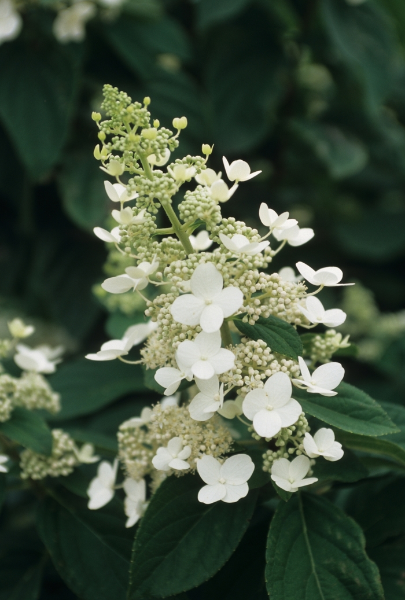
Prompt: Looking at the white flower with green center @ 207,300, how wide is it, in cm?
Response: 3.0

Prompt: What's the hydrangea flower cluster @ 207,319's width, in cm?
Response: 12.7

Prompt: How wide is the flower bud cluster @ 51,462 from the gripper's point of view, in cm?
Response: 3.5

